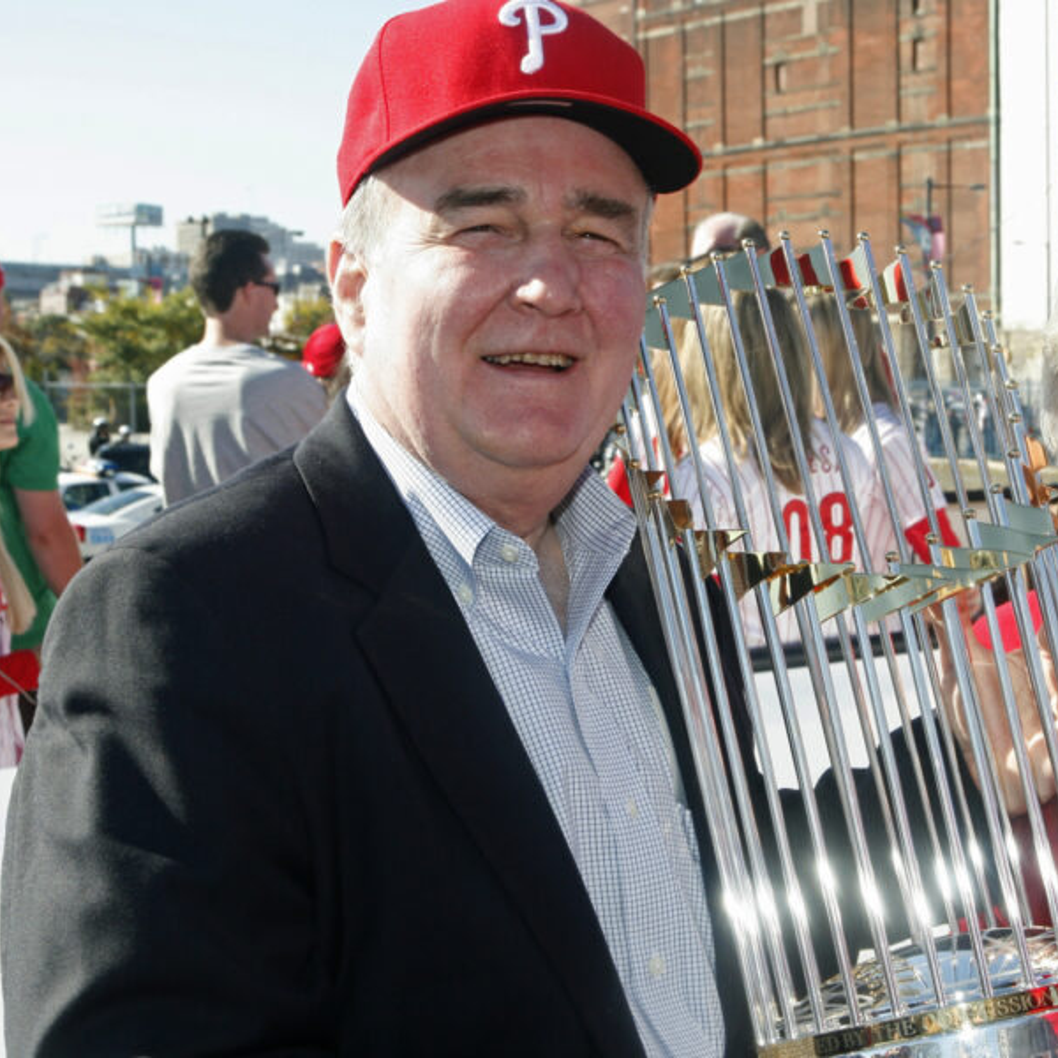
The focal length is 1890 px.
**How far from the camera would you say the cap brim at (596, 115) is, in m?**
about 0.923 metres

